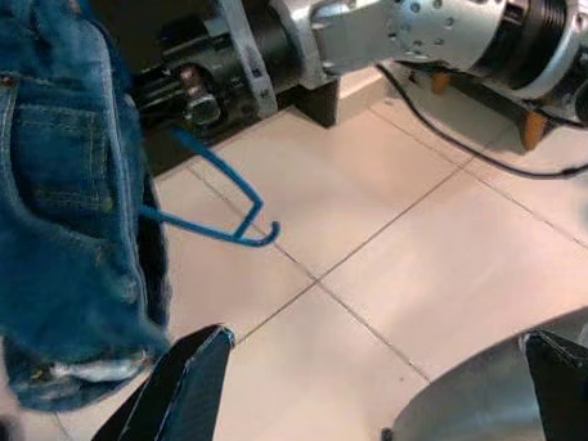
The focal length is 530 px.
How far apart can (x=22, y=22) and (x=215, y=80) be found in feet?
0.294

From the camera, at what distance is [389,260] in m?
1.024

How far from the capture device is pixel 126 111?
0.835ft

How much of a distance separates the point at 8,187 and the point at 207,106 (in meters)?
0.099

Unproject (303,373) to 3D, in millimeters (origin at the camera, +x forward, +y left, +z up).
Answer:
(914, -17, -267)

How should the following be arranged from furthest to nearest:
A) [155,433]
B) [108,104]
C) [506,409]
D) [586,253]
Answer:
[586,253] → [506,409] → [108,104] → [155,433]

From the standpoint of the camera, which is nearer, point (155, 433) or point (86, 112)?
point (155, 433)

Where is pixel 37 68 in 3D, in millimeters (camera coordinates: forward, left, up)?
(247, 116, 69)

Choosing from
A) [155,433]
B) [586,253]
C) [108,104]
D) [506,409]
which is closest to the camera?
[155,433]

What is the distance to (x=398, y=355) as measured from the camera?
92.9cm

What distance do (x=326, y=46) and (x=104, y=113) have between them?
0.118 metres

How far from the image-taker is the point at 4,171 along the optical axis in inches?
9.63

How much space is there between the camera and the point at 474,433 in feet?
1.473

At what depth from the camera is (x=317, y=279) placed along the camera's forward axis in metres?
0.997

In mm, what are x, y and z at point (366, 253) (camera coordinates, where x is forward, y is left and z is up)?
(1031, -144, -66)

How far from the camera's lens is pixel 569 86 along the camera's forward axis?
0.285 meters

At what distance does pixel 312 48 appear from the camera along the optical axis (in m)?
0.277

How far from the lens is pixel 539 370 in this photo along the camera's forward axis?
10.3 cm

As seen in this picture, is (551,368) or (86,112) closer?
(551,368)

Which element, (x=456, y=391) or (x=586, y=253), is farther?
(x=586, y=253)

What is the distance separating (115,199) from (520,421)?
347mm

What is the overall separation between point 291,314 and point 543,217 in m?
0.581
